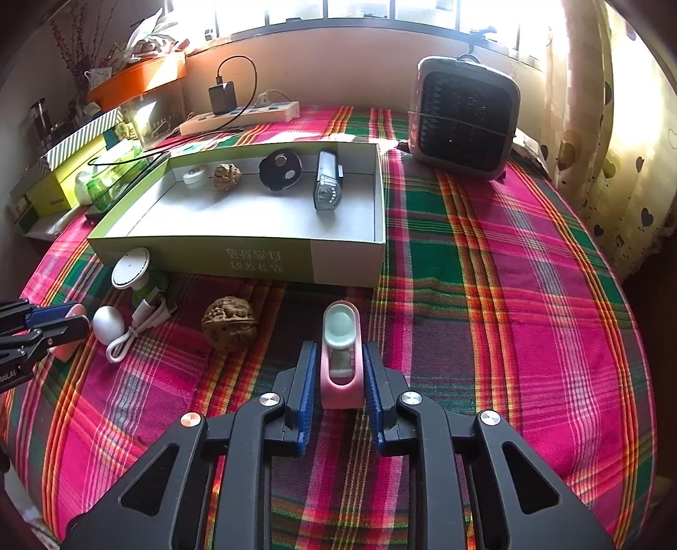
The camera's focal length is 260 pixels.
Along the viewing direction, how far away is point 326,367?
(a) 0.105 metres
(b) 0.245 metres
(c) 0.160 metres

a

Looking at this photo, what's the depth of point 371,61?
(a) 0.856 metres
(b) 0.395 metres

b

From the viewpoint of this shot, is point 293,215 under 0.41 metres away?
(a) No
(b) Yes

b

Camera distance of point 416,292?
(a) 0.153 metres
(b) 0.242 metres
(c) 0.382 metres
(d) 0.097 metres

a

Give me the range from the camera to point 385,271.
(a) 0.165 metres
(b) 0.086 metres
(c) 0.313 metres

a

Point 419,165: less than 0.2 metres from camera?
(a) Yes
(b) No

b

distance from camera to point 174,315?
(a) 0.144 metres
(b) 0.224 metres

a

